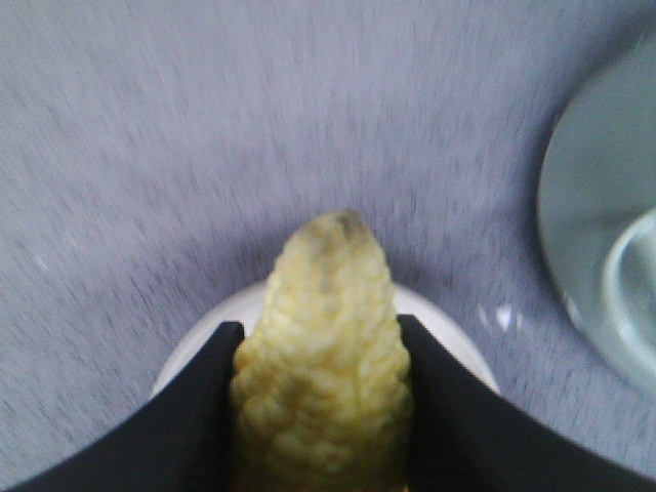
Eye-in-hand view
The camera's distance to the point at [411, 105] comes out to 33.6 cm.
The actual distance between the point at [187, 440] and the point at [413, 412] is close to 4.4 cm.
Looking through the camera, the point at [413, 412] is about 9.6 cm away.
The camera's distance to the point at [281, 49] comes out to 34.2 cm.
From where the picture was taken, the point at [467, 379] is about 8.9 cm away.
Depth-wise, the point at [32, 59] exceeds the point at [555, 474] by 27.4 cm.
